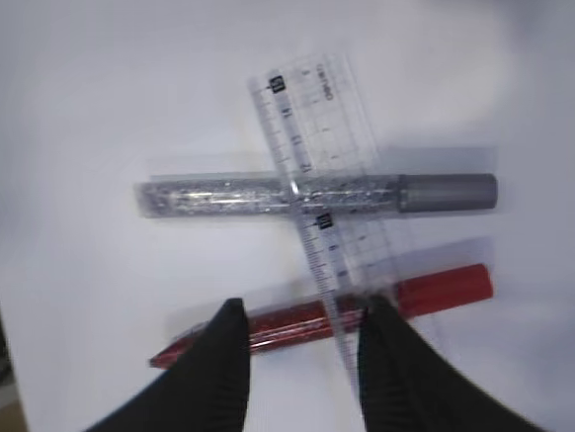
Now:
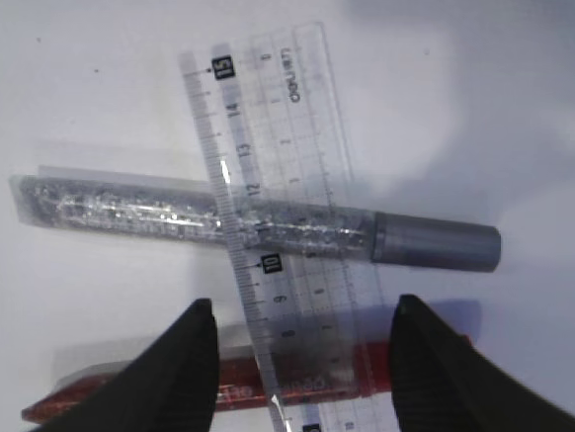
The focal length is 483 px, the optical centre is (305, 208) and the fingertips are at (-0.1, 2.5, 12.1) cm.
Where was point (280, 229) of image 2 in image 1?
[328, 195]
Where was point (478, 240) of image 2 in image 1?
[479, 187]
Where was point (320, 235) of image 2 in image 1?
[358, 196]
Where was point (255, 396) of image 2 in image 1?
[323, 328]
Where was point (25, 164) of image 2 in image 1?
[142, 174]
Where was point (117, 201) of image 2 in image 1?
[210, 191]
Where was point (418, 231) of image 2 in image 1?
[432, 185]
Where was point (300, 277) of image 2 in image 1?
[347, 228]
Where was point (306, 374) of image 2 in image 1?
[359, 304]
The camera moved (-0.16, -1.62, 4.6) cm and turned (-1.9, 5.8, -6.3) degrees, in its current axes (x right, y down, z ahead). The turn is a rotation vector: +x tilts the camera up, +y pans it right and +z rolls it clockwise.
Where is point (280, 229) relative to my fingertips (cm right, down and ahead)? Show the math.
Same point in image 1: (328, 195)
Lens distortion: small
Without the rotation = (328, 195) rotated by (1.9, -5.8, 6.3) degrees = (281, 179)
Disparity in y = 179 - 229 = -50 px
Pixels from centre = 179 - 208 = -29 px
Depth = (focal length * move down - pixels from centre * move ahead) / disparity = (483 * (-1.62) - (-29) * 4.6) / (-50) = (-782.46 - (-133.4)) / (-50) = -649.06 / (-50) = 13.0 cm
Right of the camera = (x - centre x) * depth / focal length = (280 - 305) * 13.0 / 483 = -0.7 cm
Down from the camera = (y - centre y) * depth / focal length = (229 - 208) * 13.0 / 483 = 0.6 cm
Offset = (right, down, depth) - fingertips = (-0.7, 0.6, 13.0) - (-0.1, 2.5, 12.1) = (-0.6, -1.9, 0.9) cm
Would the fingertips close on that exact spot? no
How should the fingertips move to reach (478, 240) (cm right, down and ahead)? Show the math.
Same point in image 1: (479, 187)
Lens distortion: small
Without the rotation = (479, 187) rotated by (1.9, -5.8, 6.3) degrees = (428, 188)
Disparity in y = 188 - 240 = -52 px
Pixels from centre = 188 - 208 = -20 px
Depth = (focal length * move down - pixels from centre * move ahead) / disparity = (483 * (-1.62) - (-20) * 4.6) / (-52) = (-782.46 - (-92)) / (-52) = -690.46 / (-52) = 13.3 cm
Right of the camera = (x - centre x) * depth / focal length = (478 - 305) * 13.3 / 483 = 4.8 cm
Down from the camera = (y - centre y) * depth / focal length = (240 - 208) * 13.3 / 483 = 0.9 cm
Offset = (right, down, depth) - fingertips = (4.8, 0.9, 13.3) - (-0.1, 2.5, 12.1) = (4.9, -1.6, 1.2) cm
Would the fingertips close on that exact spot? no
